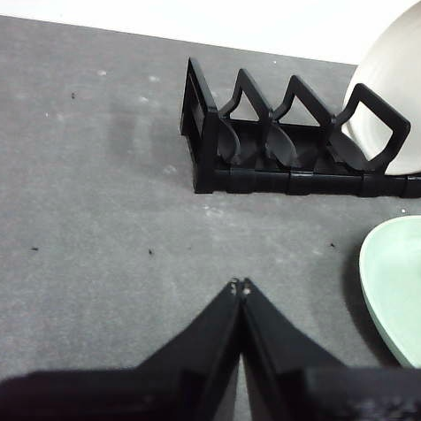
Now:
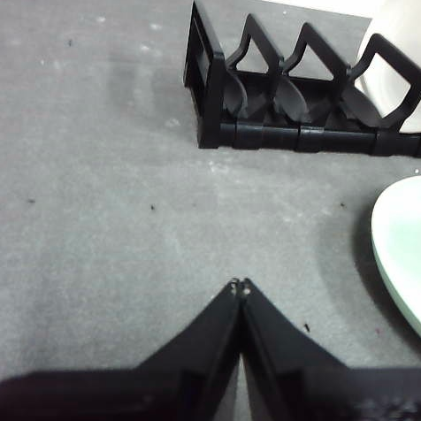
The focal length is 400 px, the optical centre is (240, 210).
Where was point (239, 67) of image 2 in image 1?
[232, 116]
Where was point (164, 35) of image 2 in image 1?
[161, 87]
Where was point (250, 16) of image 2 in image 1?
[242, 71]
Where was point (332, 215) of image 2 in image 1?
[323, 255]
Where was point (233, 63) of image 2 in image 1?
[226, 113]
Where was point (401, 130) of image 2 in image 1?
[387, 172]
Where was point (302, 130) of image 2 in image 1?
[293, 174]
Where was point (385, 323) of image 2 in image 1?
[375, 361]
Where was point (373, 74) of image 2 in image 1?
[359, 120]
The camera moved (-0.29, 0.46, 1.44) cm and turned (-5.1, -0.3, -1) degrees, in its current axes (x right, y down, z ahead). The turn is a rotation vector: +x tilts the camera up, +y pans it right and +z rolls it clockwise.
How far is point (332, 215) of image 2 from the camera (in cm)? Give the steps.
In image 1: (323, 255)
Lens distortion: small
With the camera's turn undone = (323, 255) rotated by (5.1, 0.3, 1) degrees = (324, 221)
Disparity in x = 324 − 332 = -8 px, too small to triangulate
Depth by eye ≈ 29.9 cm
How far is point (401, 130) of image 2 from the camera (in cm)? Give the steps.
In image 1: (387, 172)
Lens distortion: small
With the camera's turn undone = (387, 172) rotated by (5.1, 0.3, 1) degrees = (392, 138)
Disparity in x = 392 − 401 = -9 px, too small to triangulate
Depth by eye ≈ 37.0 cm
